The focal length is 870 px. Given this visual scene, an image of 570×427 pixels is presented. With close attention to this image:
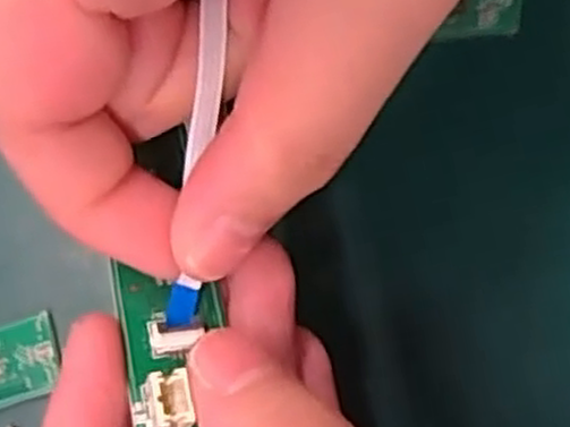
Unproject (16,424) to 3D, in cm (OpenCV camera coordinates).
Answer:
(-5.8, 4.6, 19.3)

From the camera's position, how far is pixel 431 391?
195mm

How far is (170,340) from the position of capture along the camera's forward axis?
13.8 cm

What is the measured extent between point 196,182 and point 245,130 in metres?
0.012

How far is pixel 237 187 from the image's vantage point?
0.130 m

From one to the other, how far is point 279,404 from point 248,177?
0.107 ft

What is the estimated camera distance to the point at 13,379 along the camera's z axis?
192mm

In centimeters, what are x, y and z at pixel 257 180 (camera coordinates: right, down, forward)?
(-0.4, -0.5, 12.9)

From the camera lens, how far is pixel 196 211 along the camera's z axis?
13.3cm

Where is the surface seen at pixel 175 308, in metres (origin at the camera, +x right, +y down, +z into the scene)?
(-0.018, 0.015, 0.140)

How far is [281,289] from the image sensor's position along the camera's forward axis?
147 mm

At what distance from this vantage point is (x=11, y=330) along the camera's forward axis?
19.5cm

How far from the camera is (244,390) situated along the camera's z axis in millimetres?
127

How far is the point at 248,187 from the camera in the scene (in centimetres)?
12.9
